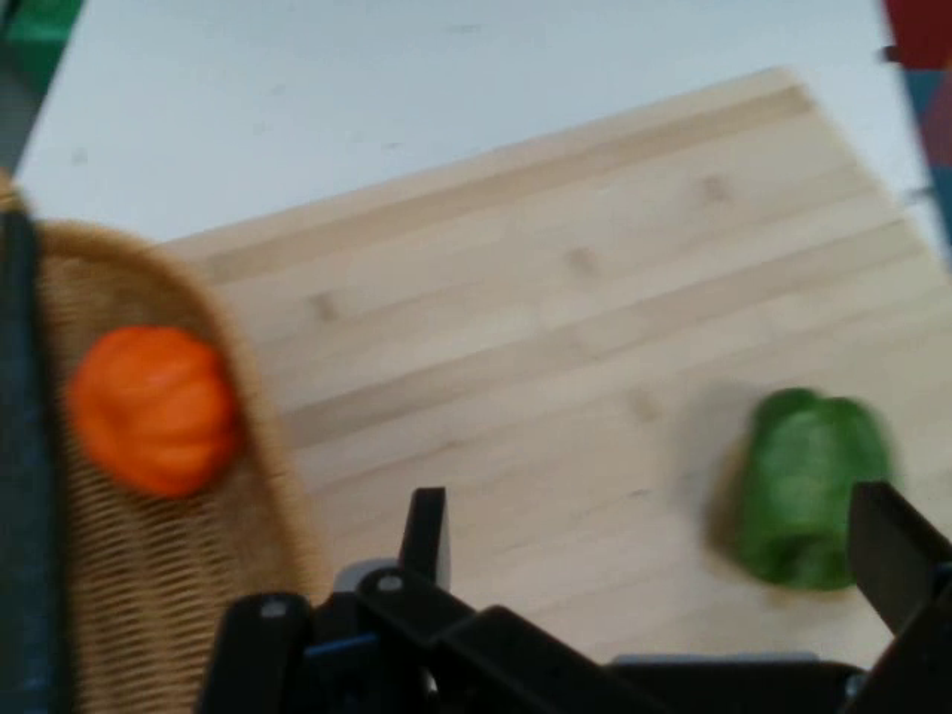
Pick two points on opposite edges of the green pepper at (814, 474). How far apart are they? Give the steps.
Physical size ~ 9.0 cm
Edges: (784, 587), (836, 397)
Apparent size = sqrt((836 - 784)**2 + (587 - 397)**2) = 197 px
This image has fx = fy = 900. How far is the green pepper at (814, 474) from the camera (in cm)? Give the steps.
Depth = focal length * physical size / apparent size = 900 * 9.0 / 197 = 41.1 cm
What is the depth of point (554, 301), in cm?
51.6
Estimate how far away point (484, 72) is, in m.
0.64
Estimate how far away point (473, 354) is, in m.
0.50
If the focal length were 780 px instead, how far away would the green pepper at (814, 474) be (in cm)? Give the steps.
Depth = focal length * physical size / apparent size = 780 * 9.0 / 197 = 35.6 cm
